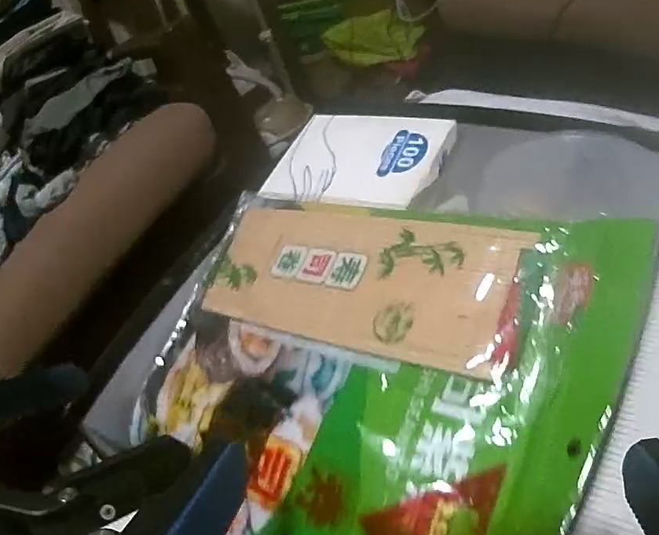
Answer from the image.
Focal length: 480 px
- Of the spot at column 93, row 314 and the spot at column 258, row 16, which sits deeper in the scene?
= spot at column 258, row 16
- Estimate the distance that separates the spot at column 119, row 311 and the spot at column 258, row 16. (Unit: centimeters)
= 84.2
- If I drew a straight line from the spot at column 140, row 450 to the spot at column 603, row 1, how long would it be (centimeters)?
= 102.7
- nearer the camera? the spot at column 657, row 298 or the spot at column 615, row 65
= spot at column 657, row 298
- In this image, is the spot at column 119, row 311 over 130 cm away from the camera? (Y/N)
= N
